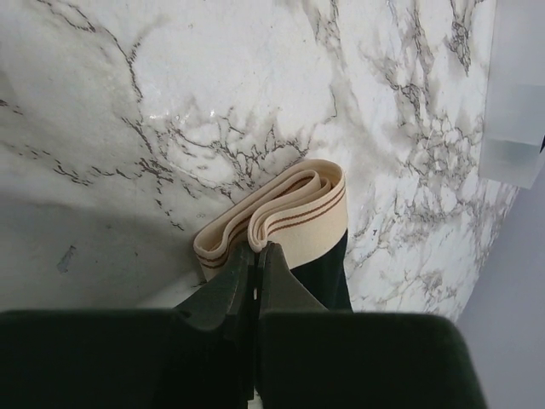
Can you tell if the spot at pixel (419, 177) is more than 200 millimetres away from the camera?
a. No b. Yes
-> b.
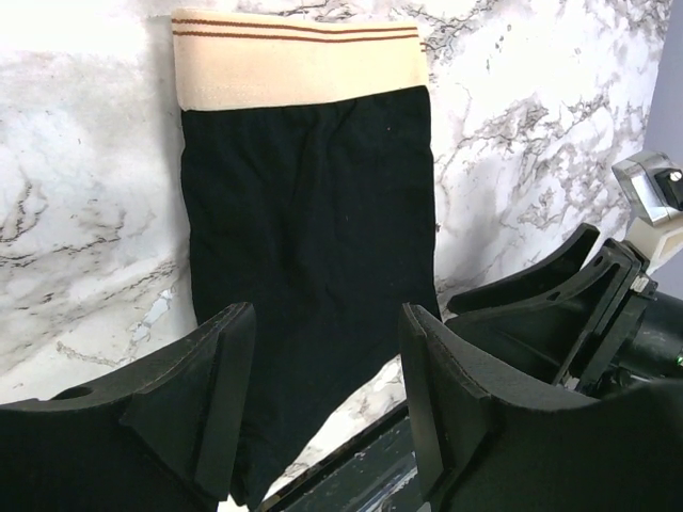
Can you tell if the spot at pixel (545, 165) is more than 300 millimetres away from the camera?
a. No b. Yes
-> b.
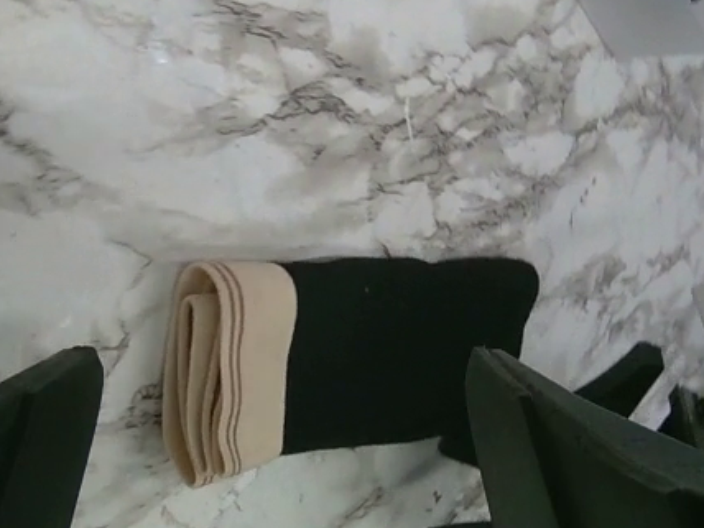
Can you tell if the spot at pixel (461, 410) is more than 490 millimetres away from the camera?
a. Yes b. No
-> b.
